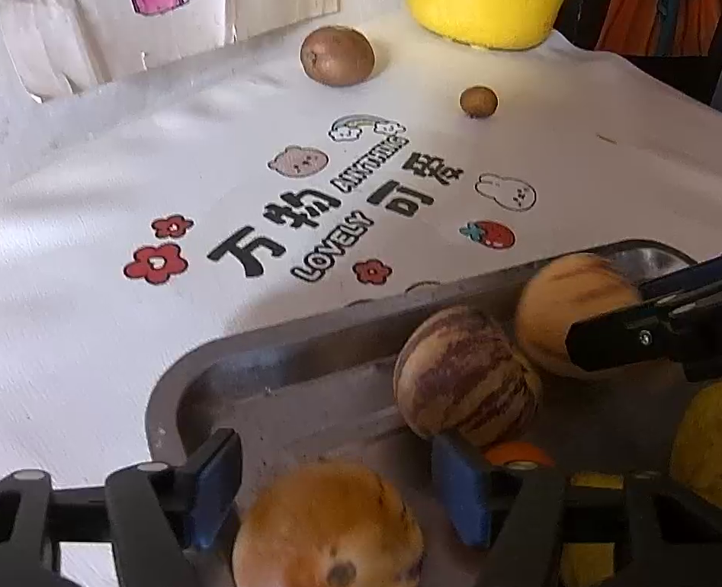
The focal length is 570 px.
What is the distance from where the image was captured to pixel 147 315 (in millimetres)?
240

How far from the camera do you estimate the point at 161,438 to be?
0.168 metres

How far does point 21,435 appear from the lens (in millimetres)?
185

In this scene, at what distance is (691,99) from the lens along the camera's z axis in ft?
1.875

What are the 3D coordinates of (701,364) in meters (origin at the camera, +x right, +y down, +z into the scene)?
(0.090, 0.018, 0.129)

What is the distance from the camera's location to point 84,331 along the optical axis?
227 mm

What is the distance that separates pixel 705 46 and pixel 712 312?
4.768 feet

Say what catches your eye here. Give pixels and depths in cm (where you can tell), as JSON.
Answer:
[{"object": "steel tray", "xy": [210, 386], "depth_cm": 19.6}, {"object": "orange-brown round fruit", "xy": [328, 531], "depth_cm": 10.8}, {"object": "darker purple-striped melon", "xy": [466, 379], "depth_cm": 16.8}, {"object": "pale striped melon", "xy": [561, 310]}]

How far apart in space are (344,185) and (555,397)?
0.179 meters

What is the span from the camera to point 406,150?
376 mm

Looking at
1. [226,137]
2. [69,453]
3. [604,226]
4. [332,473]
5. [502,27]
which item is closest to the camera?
[332,473]

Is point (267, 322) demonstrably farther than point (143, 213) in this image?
No

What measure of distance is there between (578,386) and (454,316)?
8.5cm

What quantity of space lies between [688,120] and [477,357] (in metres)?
0.510

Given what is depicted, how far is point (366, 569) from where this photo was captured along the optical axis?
0.109 metres

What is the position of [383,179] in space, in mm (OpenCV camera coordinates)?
(14, -70, 344)

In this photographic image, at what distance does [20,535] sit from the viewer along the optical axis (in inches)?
2.64

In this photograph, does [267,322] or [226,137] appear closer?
[267,322]
